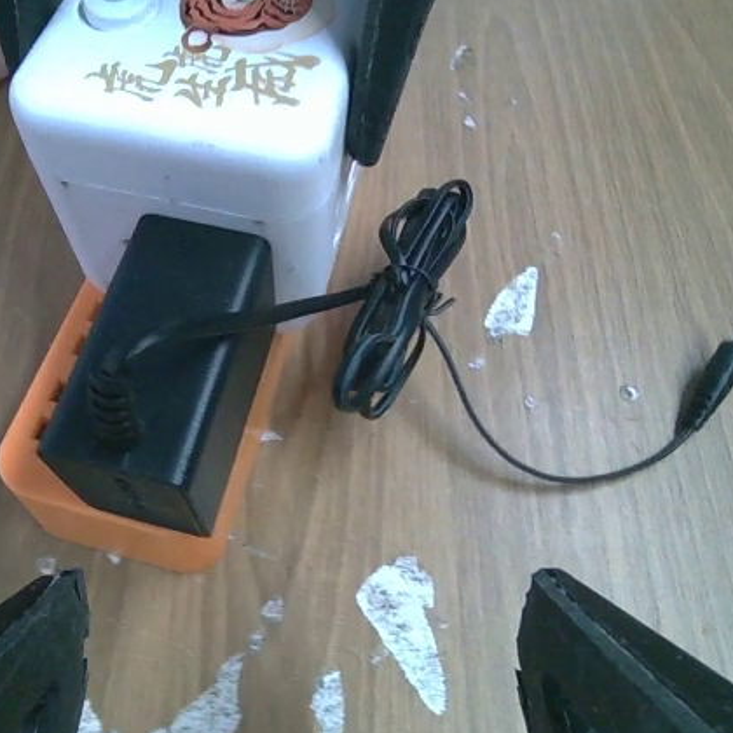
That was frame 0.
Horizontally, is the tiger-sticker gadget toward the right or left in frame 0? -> Left.
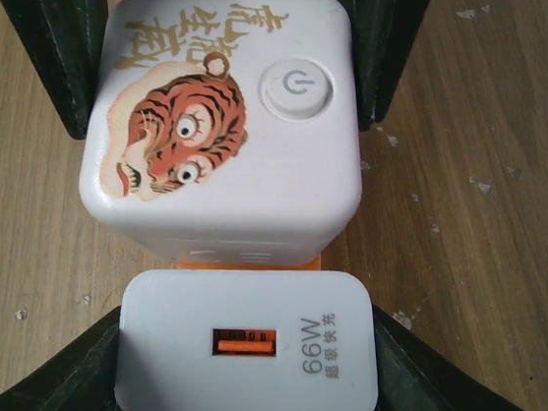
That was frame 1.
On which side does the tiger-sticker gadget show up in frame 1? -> Left.
